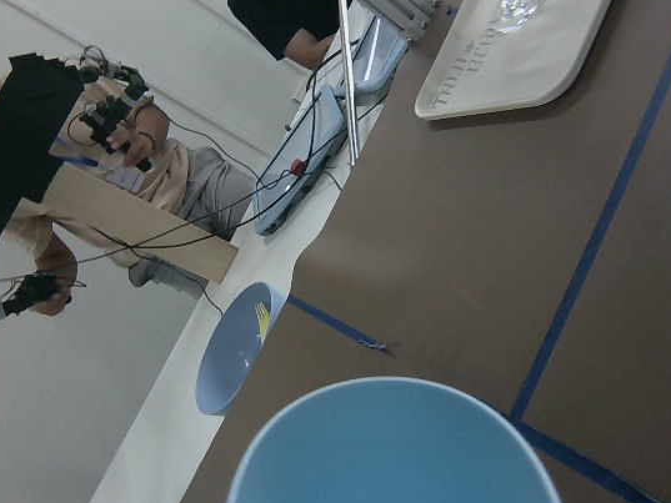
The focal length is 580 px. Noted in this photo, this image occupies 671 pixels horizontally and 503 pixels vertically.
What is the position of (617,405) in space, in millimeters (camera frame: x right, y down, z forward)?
(152, 83, 310)

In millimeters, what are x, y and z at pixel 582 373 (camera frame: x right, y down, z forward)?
(144, 71, 336)

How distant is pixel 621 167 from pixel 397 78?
40.6 centimetres

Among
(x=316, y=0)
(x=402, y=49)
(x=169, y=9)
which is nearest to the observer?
(x=402, y=49)

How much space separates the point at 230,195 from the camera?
5.140ft

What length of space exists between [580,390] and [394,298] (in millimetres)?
216

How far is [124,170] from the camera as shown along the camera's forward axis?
153.0cm

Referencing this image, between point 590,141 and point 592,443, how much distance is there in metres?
0.216

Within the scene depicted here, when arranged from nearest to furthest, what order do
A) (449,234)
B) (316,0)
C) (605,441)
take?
(605,441), (449,234), (316,0)

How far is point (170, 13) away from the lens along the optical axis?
95.33 inches

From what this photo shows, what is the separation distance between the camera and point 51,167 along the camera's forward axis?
1.121 metres

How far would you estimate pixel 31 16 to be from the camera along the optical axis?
7.241 ft

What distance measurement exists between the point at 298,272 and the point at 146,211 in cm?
60.8

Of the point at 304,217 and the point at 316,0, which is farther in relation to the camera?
the point at 316,0

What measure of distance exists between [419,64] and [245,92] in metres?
2.016

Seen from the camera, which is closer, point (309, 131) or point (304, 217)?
point (304, 217)

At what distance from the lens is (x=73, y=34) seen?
227.1cm

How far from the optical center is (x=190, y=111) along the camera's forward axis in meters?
2.501

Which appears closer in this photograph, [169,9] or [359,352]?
[359,352]

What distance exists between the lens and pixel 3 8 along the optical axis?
2.163 metres

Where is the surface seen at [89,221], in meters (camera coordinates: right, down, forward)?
(-0.491, -0.060, 1.171)

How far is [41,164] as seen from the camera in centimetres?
111.2

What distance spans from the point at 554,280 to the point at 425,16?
0.457 meters
